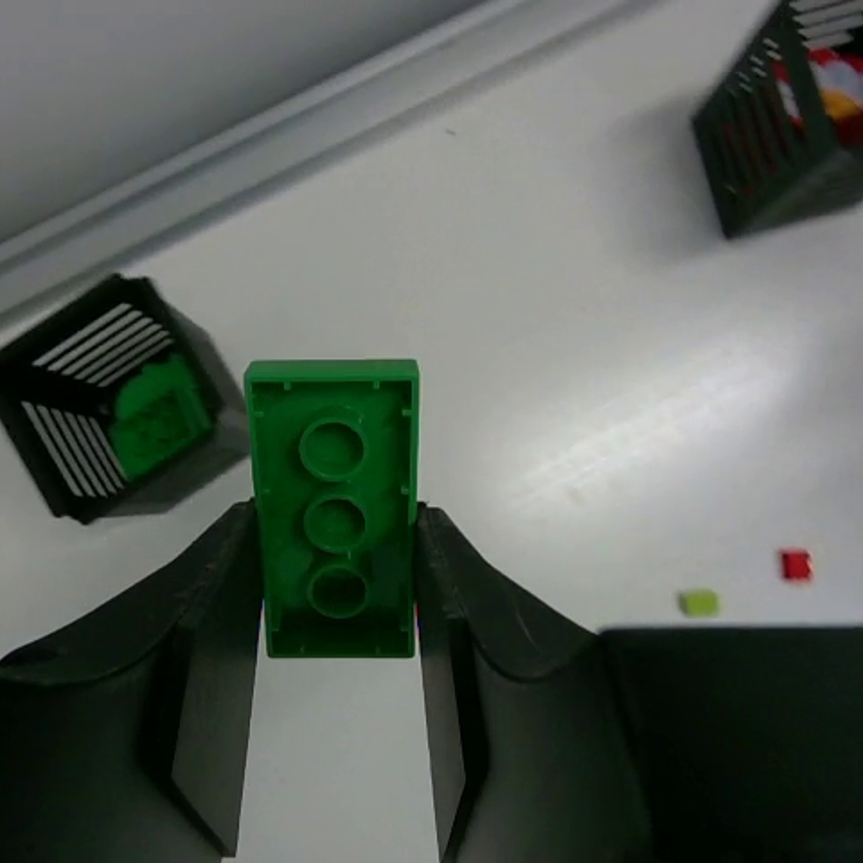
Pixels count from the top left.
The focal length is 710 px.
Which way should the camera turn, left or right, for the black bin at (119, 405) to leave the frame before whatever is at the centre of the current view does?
Right

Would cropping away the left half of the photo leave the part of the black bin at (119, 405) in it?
No

